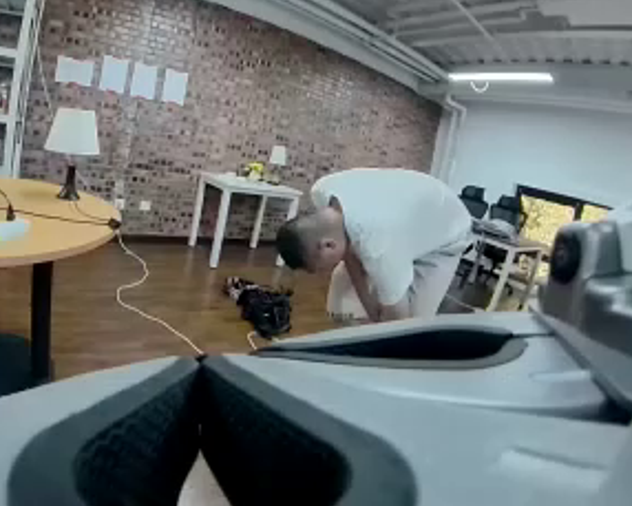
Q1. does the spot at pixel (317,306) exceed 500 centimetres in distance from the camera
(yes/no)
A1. no

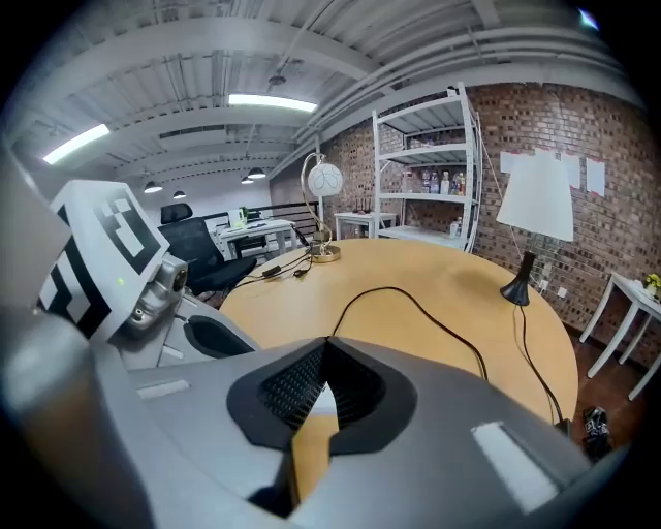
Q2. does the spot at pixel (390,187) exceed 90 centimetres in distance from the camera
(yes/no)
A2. yes

